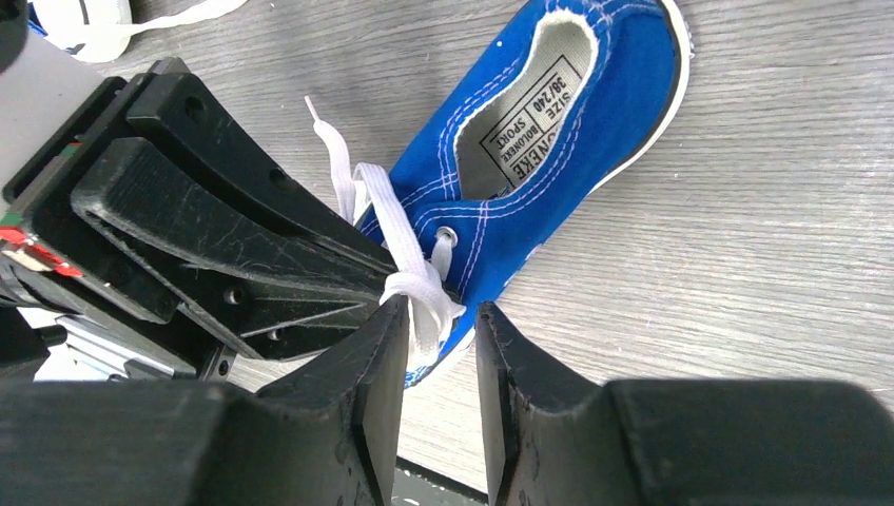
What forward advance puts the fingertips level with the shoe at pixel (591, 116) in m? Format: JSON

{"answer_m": 0.021}

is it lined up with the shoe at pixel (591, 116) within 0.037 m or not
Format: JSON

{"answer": false}

